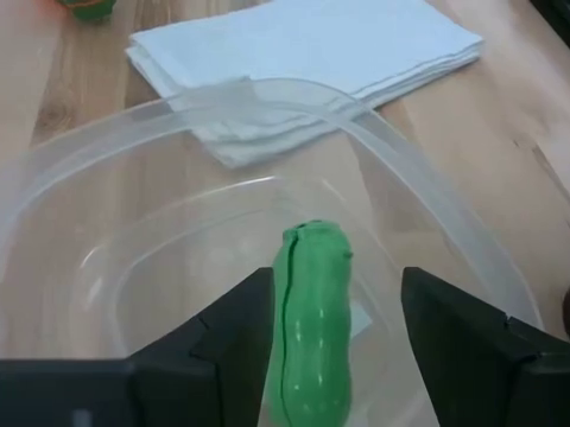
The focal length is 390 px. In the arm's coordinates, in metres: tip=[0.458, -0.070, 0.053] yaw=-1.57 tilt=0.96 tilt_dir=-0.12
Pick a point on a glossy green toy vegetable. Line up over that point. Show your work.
Glossy green toy vegetable: at (308, 373)
Going straight down, the gripper lands at: (320, 314)
Offset right in the image ≈ -0.004 m
Offset up in the image ≈ -0.019 m
Image right, in the arm's axes = (cos(yaw), sin(yaw)) = (cos(-1.57), sin(-1.57)) = (0.001, -1.000)
Image up, in the arm's axes = (-sin(yaw), cos(yaw)) = (1.000, 0.001)
Move = offset right × image right + offset up × image up = -0.004 × (0.001, -1.000) + (-0.019) × (1.000, 0.001) = (-0.019, 0.004) m
Goal = tip + move = (0.458, -0.070) + (-0.019, 0.004) = (0.439, -0.066) m
Length of the move = √((-0.019)² + 0.004²) = 0.019 m
Lined up before moving (within 0.02 m)? 0.019 < 0.02, so yes
